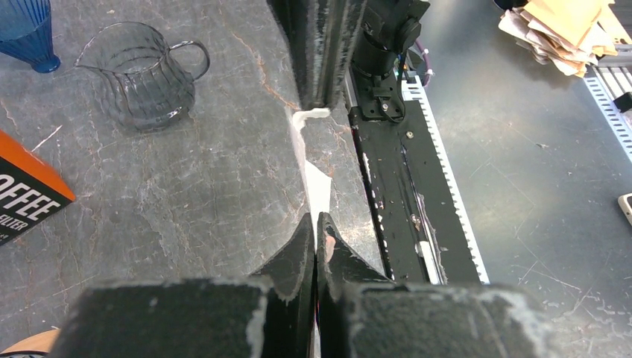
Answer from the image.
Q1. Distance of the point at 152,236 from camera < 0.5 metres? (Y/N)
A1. Y.

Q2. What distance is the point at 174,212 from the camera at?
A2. 0.374 metres.

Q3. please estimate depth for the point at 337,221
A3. 0.405 metres.

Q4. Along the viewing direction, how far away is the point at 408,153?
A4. 0.462 metres.

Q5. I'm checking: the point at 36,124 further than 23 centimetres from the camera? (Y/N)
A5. Y.

